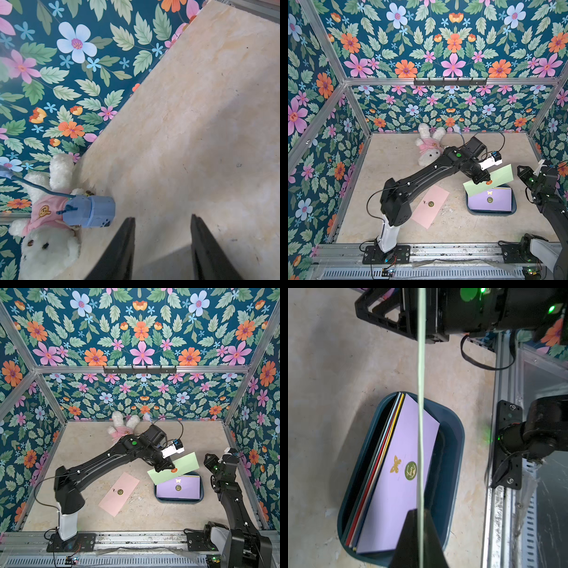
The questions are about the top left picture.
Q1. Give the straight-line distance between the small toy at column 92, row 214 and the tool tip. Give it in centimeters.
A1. 28.7 cm

